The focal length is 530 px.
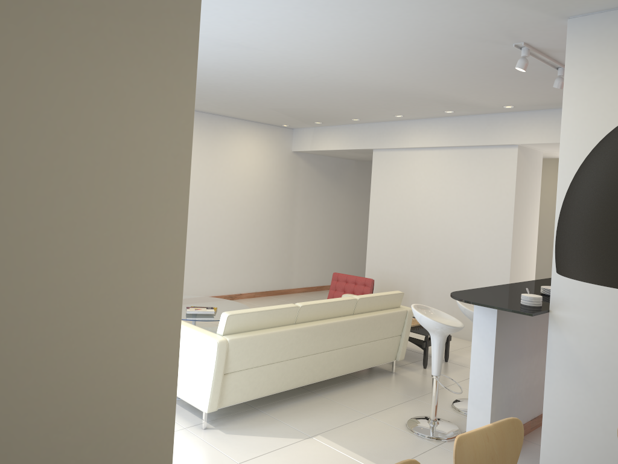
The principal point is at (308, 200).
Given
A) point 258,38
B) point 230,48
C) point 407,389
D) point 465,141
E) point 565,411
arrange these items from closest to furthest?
point 565,411 < point 258,38 < point 230,48 < point 407,389 < point 465,141

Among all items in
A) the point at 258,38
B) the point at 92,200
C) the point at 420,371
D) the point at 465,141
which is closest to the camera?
the point at 92,200

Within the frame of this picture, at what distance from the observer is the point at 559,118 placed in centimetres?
672

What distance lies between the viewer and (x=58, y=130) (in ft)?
5.67

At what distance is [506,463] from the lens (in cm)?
243

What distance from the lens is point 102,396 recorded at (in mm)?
1873

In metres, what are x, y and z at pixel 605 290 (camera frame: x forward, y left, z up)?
(3.38, -1.87, -0.57)

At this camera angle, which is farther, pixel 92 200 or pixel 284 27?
pixel 284 27

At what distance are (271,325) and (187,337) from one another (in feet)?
2.30

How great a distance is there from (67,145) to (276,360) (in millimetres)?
3250

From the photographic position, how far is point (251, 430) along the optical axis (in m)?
4.24

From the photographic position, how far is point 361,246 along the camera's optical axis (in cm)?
1186

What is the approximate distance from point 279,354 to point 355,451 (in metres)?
1.00

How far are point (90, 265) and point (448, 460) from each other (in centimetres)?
324

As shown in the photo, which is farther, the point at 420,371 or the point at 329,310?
the point at 420,371

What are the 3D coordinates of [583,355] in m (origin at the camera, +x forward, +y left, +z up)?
(3.45, -1.78, -1.00)

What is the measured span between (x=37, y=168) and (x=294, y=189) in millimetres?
8707

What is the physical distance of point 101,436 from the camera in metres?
1.88

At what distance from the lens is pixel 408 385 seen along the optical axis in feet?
18.2

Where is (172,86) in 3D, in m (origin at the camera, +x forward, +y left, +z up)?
(2.01, 0.51, 0.43)

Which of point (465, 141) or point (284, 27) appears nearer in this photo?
point (284, 27)

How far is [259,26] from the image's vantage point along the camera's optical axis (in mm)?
4242

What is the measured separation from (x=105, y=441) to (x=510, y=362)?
3.32m
